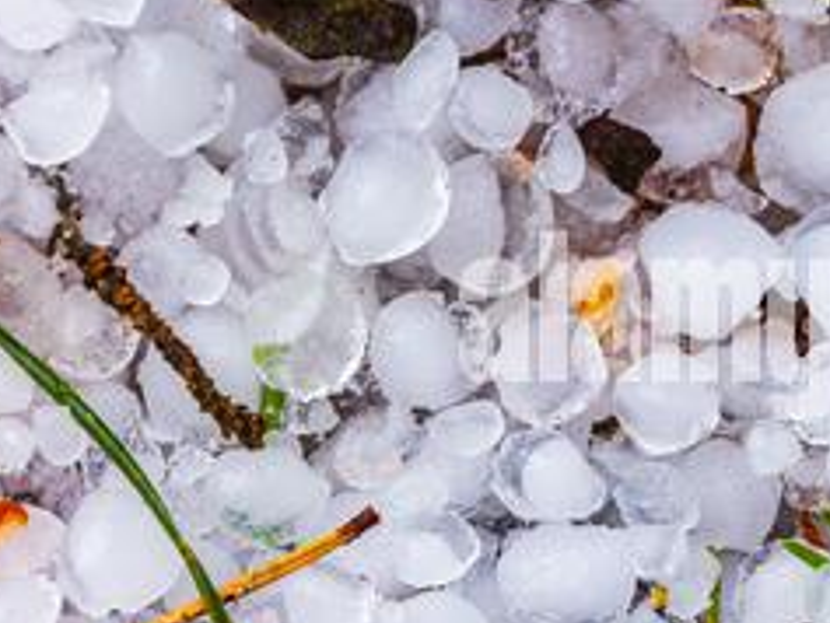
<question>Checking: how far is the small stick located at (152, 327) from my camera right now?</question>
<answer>21.8 cm</answer>
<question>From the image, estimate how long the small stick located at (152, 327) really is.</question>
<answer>2.4 cm</answer>
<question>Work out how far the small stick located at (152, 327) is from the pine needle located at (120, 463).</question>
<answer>1.1 cm</answer>
